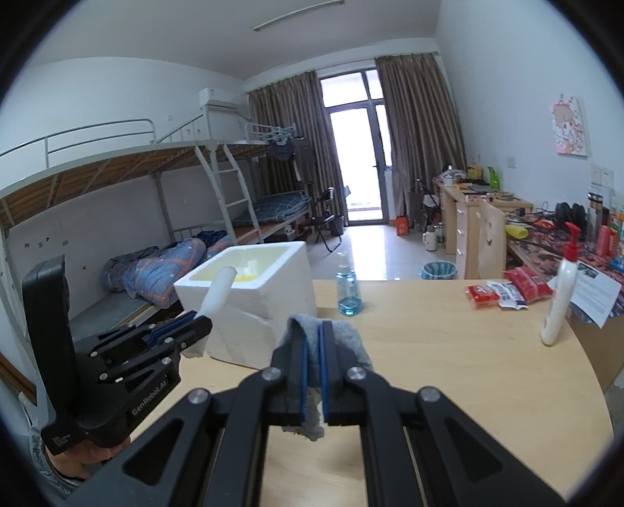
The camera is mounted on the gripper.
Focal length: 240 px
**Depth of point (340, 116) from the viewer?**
3272 mm

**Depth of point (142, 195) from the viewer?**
2019 mm

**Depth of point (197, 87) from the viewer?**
2447 mm

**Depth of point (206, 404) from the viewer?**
60 mm

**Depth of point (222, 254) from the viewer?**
453 mm

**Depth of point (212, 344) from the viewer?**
370 mm

